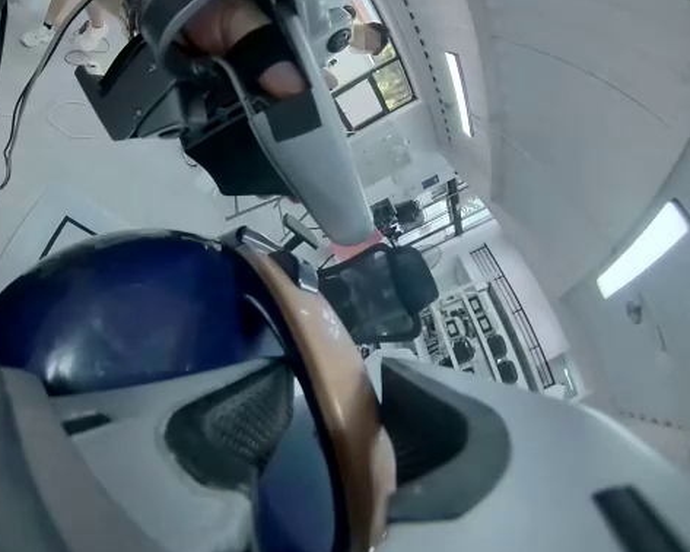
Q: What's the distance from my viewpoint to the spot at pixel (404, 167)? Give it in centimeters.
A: 440
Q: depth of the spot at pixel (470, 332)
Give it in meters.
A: 2.65
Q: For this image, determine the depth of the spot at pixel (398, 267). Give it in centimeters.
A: 104
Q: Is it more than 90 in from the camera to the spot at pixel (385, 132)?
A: yes
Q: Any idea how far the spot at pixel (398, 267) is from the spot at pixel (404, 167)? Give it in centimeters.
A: 422
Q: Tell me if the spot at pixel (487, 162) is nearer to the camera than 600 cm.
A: yes
